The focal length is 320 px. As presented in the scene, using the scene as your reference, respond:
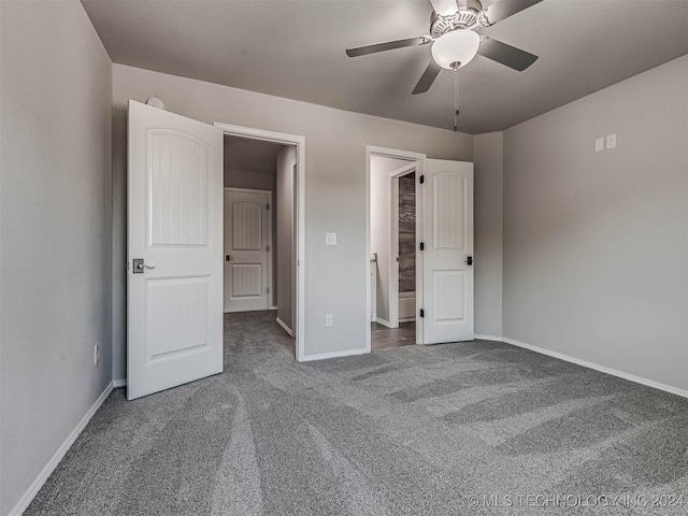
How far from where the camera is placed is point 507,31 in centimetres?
204

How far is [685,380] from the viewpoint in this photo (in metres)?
2.28

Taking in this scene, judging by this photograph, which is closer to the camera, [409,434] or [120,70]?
[409,434]

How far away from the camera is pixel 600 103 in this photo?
2.78 m

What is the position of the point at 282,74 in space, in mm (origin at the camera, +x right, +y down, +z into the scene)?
(-489, -1450, 2545)

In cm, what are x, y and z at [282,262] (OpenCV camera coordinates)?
(-85, 7, 445)

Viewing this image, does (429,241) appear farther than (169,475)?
Yes

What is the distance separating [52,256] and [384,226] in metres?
3.67

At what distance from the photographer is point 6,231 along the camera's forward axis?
1161 millimetres

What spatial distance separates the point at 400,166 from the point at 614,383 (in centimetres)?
306

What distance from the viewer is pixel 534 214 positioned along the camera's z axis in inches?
133

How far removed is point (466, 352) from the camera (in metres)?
3.31

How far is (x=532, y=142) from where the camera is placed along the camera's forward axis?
338cm

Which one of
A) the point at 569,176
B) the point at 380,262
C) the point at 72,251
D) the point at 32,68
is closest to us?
the point at 32,68

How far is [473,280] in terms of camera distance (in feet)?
12.5

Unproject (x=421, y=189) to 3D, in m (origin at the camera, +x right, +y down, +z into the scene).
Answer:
(0.86, -0.76, 3.57)

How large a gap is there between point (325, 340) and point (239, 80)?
2.40 metres

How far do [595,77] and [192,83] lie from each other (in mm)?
3246

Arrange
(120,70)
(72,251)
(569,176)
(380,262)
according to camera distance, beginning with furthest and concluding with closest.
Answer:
(380,262) > (569,176) > (120,70) > (72,251)

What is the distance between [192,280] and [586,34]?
315 cm

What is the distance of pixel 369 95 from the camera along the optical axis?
2.87m

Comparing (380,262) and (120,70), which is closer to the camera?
(120,70)

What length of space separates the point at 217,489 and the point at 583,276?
3235mm
